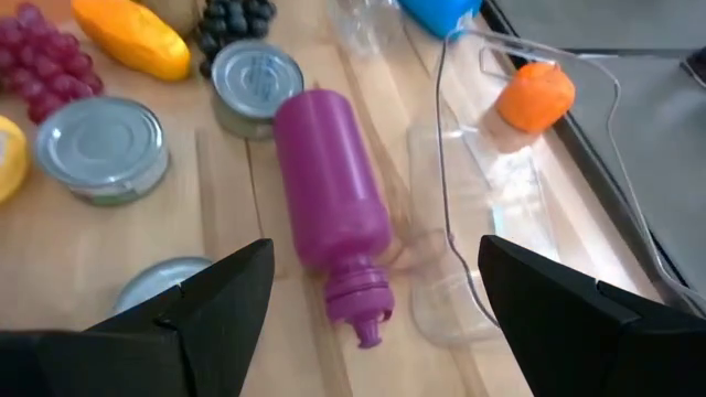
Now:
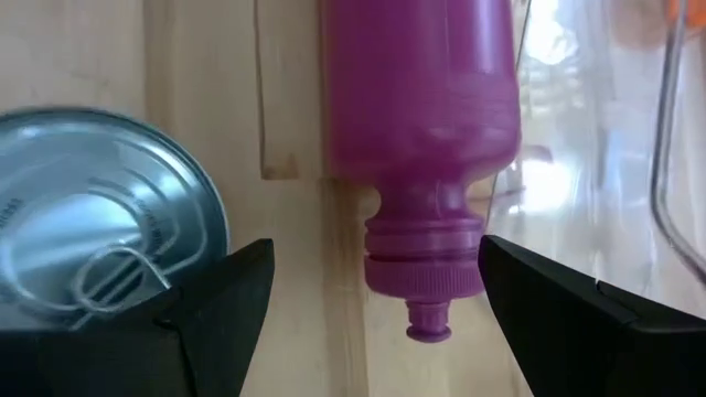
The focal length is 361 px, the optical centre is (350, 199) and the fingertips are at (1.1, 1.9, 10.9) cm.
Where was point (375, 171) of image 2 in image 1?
[319, 257]
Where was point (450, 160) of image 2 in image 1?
[355, 241]
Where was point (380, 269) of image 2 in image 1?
[331, 306]
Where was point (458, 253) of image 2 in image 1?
[369, 285]
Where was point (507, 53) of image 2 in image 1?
[371, 190]
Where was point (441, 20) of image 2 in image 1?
[338, 183]
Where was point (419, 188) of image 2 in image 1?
[345, 259]
